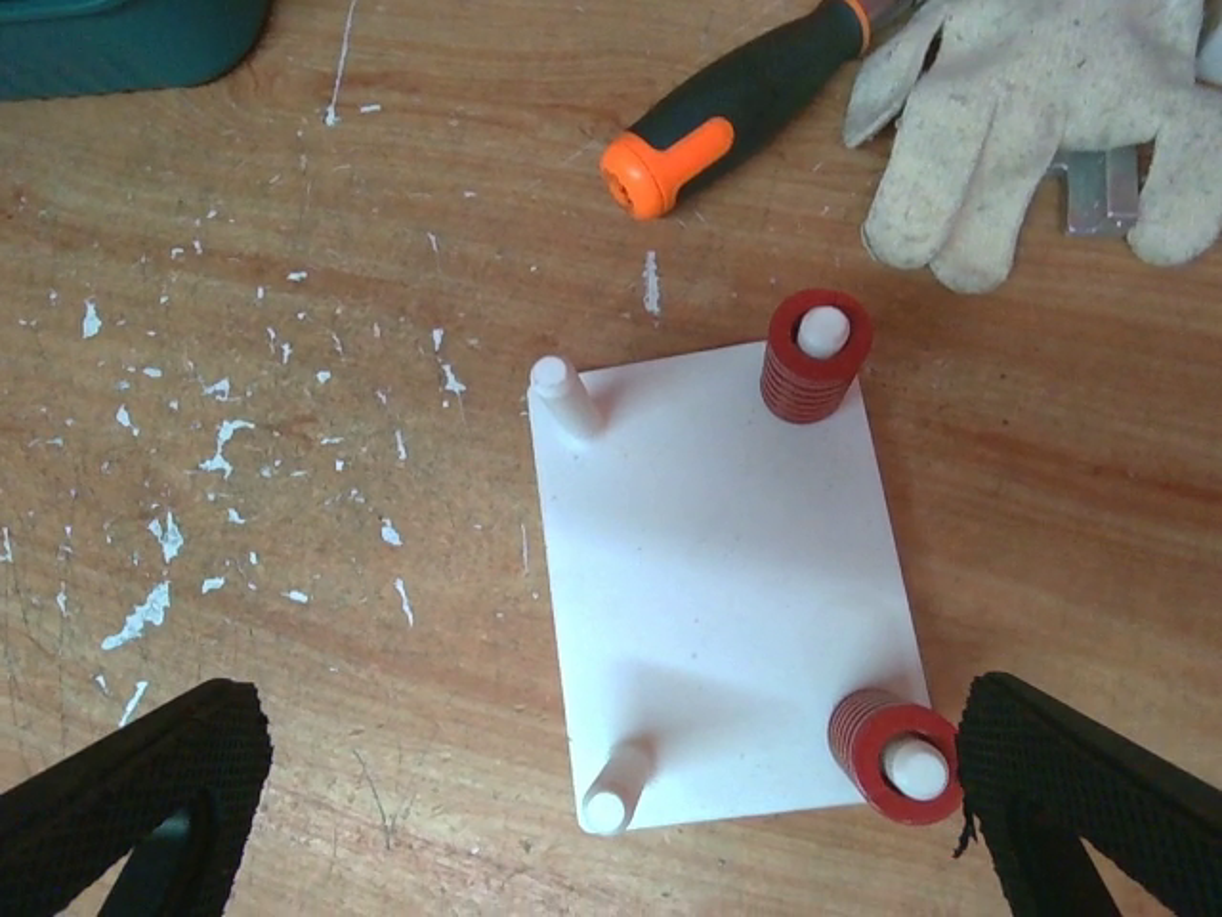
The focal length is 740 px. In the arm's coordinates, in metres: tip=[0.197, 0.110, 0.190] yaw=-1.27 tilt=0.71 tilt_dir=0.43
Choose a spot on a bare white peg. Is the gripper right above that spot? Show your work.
Bare white peg: at (608, 807)
Going straight down, the gripper lands at: (672, 659)
Gap right in the image ~ -0.015 m
Gap up in the image ~ -0.034 m
Image right, in the arm's axes = (cos(yaw), sin(yaw)) = (cos(-1.27), sin(-1.27)) = (0.296, -0.955)
Image up, in the arm's axes = (-sin(yaw), cos(yaw)) = (0.955, 0.296)
Move = gap right * image right + gap up * image up = -0.015 * (0.296, -0.955) + (-0.034) * (0.955, 0.296) = (-0.037, 0.004) m
Target = tip + move = (0.197, 0.110) + (-0.037, 0.004) = (0.160, 0.114) m
Distance to move = sqrt((-0.037)**2 + 0.004**2) = 0.037 m
Lined up (within 0.02 m)? 0.037 >= 0.02, so no
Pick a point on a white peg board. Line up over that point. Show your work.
White peg board: at (722, 568)
Going straight down, the gripper lands at: (672, 659)
Gap right in the image ~ 0.018 m
Gap up in the image ~ 0.031 m
Image right, in the arm's axes = (cos(yaw), sin(yaw)) = (cos(-1.27), sin(-1.27)) = (0.296, -0.955)
Image up, in the arm's axes = (-sin(yaw), cos(yaw)) = (0.955, 0.296)
Move = gap right * image right + gap up * image up = 0.018 * (0.296, -0.955) + 0.031 * (0.955, 0.296) = (0.035, -0.008) m
Target = tip + move = (0.197, 0.110) + (0.035, -0.008) = (0.232, 0.102) m
Distance to move = sqrt(0.035**2 + (-0.008)**2) = 0.036 m
Lined up to begin with (within 0.02 m)? 0.036 >= 0.02, so no
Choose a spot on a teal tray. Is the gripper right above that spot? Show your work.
Teal tray: at (62, 46)
Going straight down, the gripper lands at: (672, 659)
Gap right in the image ~ -0.253 m
Gap up in the image ~ 0.252 m
Image right, in the arm's axes = (cos(yaw), sin(yaw)) = (cos(-1.27), sin(-1.27)) = (0.296, -0.955)
Image up, in the arm's axes = (-sin(yaw), cos(yaw)) = (0.955, 0.296)
Move = gap right * image right + gap up * image up = -0.253 * (0.296, -0.955) + 0.252 * (0.955, 0.296) = (0.166, 0.316) m
Target = tip + move = (0.197, 0.110) + (0.166, 0.316) = (0.363, 0.426) m
Distance to move = sqrt(0.166**2 + 0.316**2) = 0.357 m
Lined up (within 0.02 m)? 0.357 >= 0.02, so no
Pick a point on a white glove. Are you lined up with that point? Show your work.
White glove: at (1028, 81)
Going straight down, the gripper lands at: (672, 659)
Gap right in the image ~ 0.126 m
Gap up in the image ~ 0.189 m
Image right, in the arm's axes = (cos(yaw), sin(yaw)) = (cos(-1.27), sin(-1.27)) = (0.296, -0.955)
Image up, in the arm's axes = (-sin(yaw), cos(yaw)) = (0.955, 0.296)
Move = gap right * image right + gap up * image up = 0.126 * (0.296, -0.955) + 0.189 * (0.955, 0.296) = (0.218, -0.064) m
Target = tip + move = (0.197, 0.110) + (0.218, -0.064) = (0.415, 0.046) m
Distance to move = sqrt(0.218**2 + (-0.064)**2) = 0.227 m
Lined up (within 0.02 m)? 0.227 >= 0.02, so no
